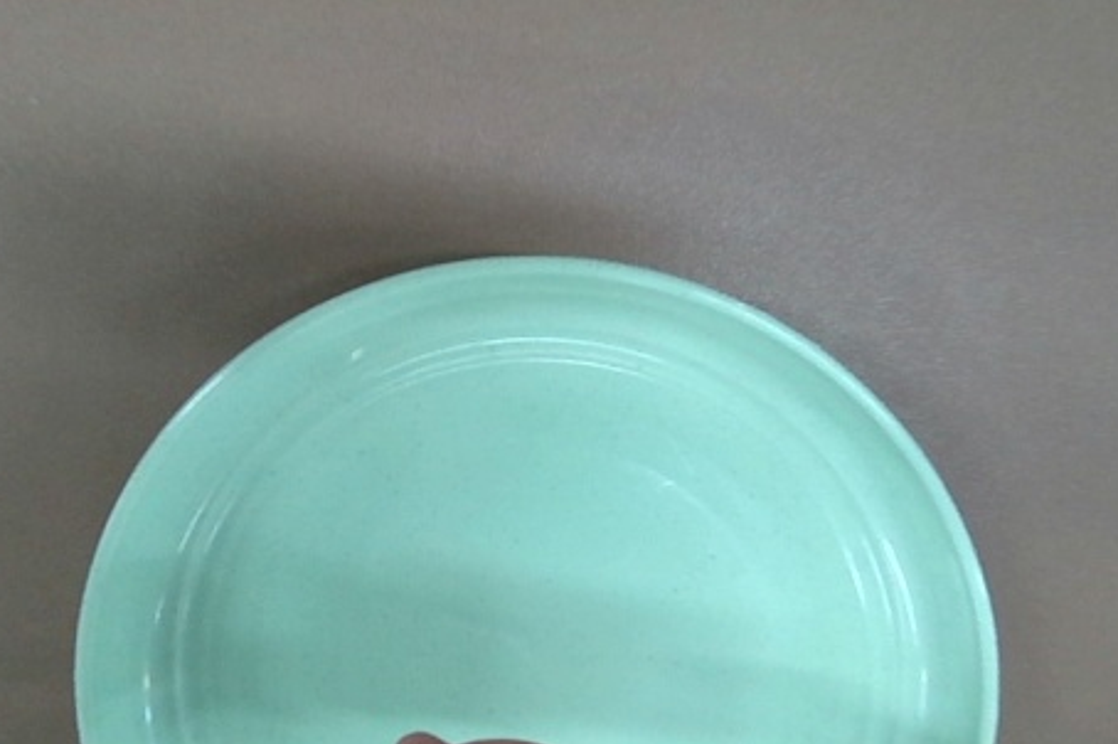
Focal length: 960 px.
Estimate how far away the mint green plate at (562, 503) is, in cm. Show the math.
True size ≈ 18.8 cm
Edges: (82, 609), (991, 613)
Size in pixels = √((991 − 82)² + (613 − 609)²) = 909 px
Depth = focal length × true size ÷ size in pixels = 960 × 18.8 ÷ 909 = 19.9 cm
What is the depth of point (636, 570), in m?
0.217
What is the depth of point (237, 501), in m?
0.209
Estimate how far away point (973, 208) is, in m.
0.203
